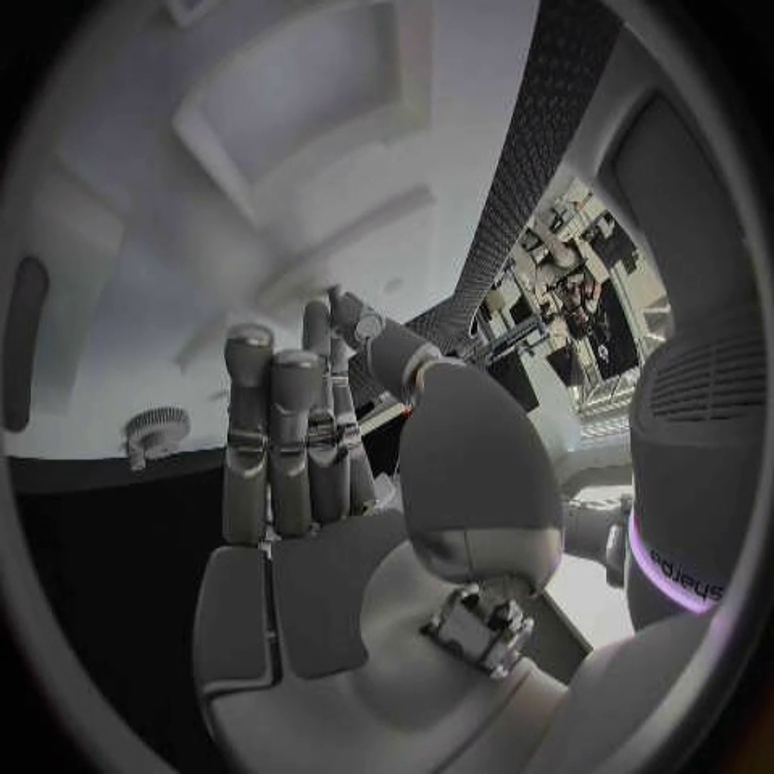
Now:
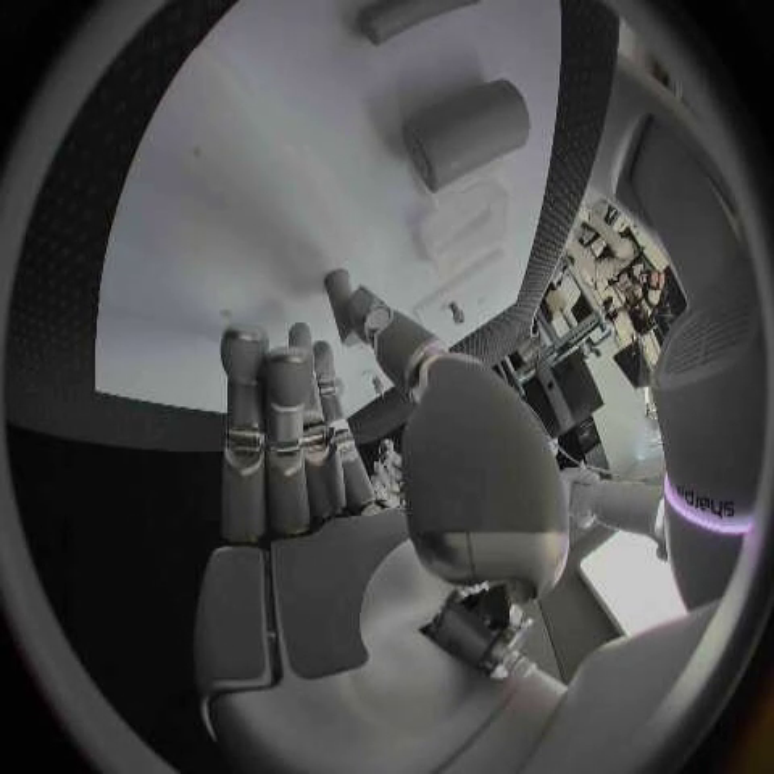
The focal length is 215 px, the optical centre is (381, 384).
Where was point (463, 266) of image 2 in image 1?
[344, 212]
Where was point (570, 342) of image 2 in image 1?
[507, 342]
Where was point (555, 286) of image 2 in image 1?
[495, 286]
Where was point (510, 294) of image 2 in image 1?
[444, 282]
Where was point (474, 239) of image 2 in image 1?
[363, 146]
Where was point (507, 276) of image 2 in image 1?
[440, 250]
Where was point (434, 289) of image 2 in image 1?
[287, 259]
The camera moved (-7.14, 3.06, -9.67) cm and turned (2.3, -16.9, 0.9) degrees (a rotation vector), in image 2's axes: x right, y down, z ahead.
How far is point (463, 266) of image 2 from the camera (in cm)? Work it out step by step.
Match in image 1: (344, 212)
Lens distortion: too large to triangulate
Estimated depth ≈ 19.0 cm
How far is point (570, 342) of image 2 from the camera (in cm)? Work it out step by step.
Match in image 1: (507, 342)
Lens distortion: too large to triangulate
Estimated depth ≈ 98.1 cm
